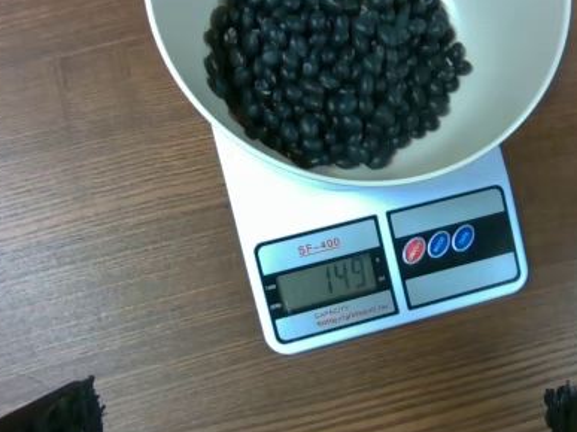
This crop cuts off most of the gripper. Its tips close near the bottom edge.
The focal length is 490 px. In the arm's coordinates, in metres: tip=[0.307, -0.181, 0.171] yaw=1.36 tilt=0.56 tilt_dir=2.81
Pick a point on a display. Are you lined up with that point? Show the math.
Display: pixel (316, 285)
Spot straight below the gripper: (311, 334)
Error right in the picture ≈ 0.001 m
Error up in the picture ≈ 0.027 m
Picture right, in the arm's axes = (cos(yaw), sin(yaw)) = (cos(1.36), sin(1.36)) = (0.209, 0.978)
Picture up, in the arm's axes = (-sin(yaw), cos(yaw)) = (-0.978, 0.209)
Move = error right * picture right + error up * picture up = 0.001 * (0.209, 0.978) + 0.027 * (-0.978, 0.209) = (-0.026, 0.007) m
Target = tip + move = (0.307, -0.181) + (-0.026, 0.007) = (0.281, -0.174) m
Length of the move = sqrt((-0.026)^2 + 0.007^2) = 0.027 m
Lined up (within 0.02 m)? 0.027 >= 0.02, so no
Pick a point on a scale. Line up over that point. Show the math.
Scale: pixel (370, 256)
Spot straight below the gripper: (311, 334)
Error right in the picture ≈ 0.031 m
Error up in the picture ≈ 0.042 m
Picture right, in the arm's axes = (cos(yaw), sin(yaw)) = (cos(1.36), sin(1.36)) = (0.209, 0.978)
Picture up, in the arm's axes = (-sin(yaw), cos(yaw)) = (-0.978, 0.209)
Move = error right * picture right + error up * picture up = 0.031 * (0.209, 0.978) + 0.042 * (-0.978, 0.209) = (-0.035, 0.039) m
Target = tip + move = (0.307, -0.181) + (-0.035, 0.039) = (0.272, -0.142) m
Length of the move = sqrt((-0.035)^2 + 0.039^2) = 0.052 m
Already lined up (within 0.02 m)? 0.052 >= 0.02, so no
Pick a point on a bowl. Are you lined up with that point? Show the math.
Bowl: pixel (509, 6)
Spot straight below the gripper: (311, 334)
Error right in the picture ≈ 0.088 m
Error up in the picture ≈ 0.158 m
Picture right, in the arm's axes = (cos(yaw), sin(yaw)) = (cos(1.36), sin(1.36)) = (0.209, 0.978)
Picture up, in the arm's axes = (-sin(yaw), cos(yaw)) = (-0.978, 0.209)
Move = error right * picture right + error up * picture up = 0.088 * (0.209, 0.978) + 0.158 * (-0.978, 0.209) = (-0.136, 0.119) m
Target = tip + move = (0.307, -0.181) + (-0.136, 0.119) = (0.171, -0.062) m
Length of the move = sqrt((-0.136)^2 + 0.119^2) = 0.181 m
Lined up (within 0.02 m)? 0.181 >= 0.02, so no
